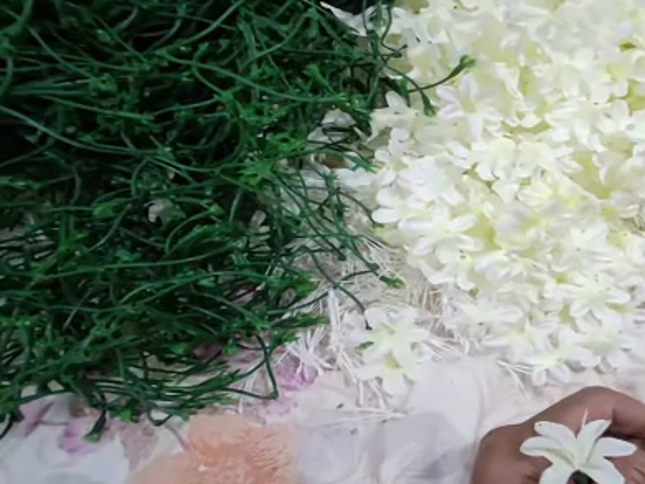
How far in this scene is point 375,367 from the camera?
24.6 cm

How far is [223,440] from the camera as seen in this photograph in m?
0.262

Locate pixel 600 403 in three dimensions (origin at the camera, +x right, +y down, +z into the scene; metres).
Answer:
(0.089, 0.073, 0.156)

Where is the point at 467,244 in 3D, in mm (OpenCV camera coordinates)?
(62, 1, 227)

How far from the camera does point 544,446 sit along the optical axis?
146 millimetres

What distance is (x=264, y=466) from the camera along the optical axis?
24.7 cm

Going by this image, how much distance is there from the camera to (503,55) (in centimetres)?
22.0

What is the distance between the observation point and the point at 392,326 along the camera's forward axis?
0.808ft

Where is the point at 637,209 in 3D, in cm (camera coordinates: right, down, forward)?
(14.5, -2.2, 21.8)

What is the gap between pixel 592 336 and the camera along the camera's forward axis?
20.8 cm

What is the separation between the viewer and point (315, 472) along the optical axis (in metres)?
0.238

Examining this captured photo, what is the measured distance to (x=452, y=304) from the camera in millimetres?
233
